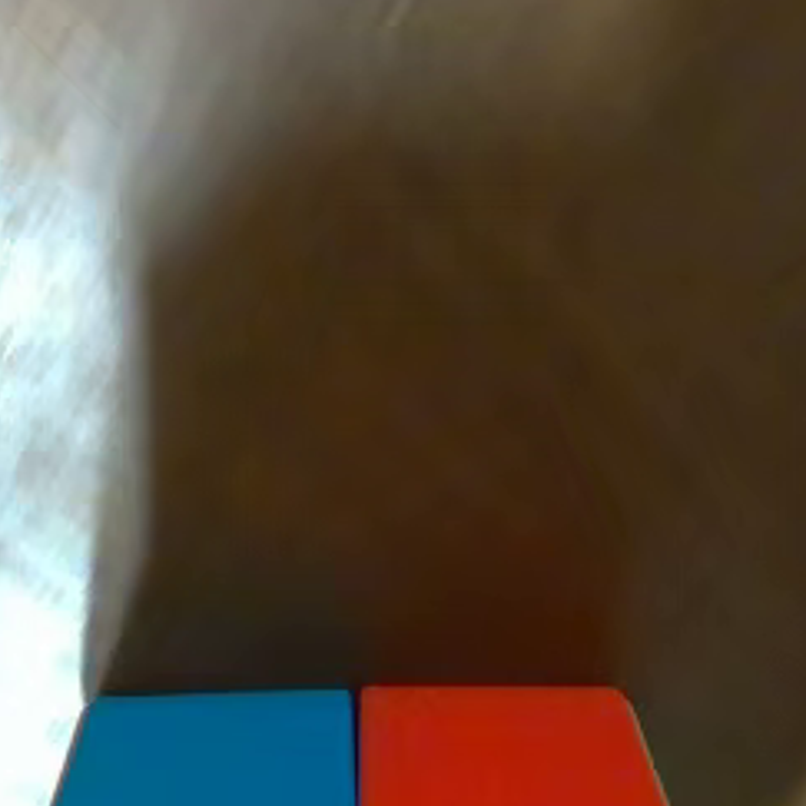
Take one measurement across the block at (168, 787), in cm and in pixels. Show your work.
Physical span ≈ 2.3 cm
Edges: (62, 786), (354, 789)
Span in the image = √((354 - 62)² + (789 - 786)²) = 292 px
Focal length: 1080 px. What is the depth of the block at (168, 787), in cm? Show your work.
Depth = focal length × physical span / span in the image = 1080 × 2.3 / 292 = 8.5 cm
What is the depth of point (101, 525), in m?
0.09
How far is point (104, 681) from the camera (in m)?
0.10
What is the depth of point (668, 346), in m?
0.08
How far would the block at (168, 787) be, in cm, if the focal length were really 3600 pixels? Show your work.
Depth = focal length × physical span / span in the image = 3600 × 2.3 / 292 = 28.4 cm
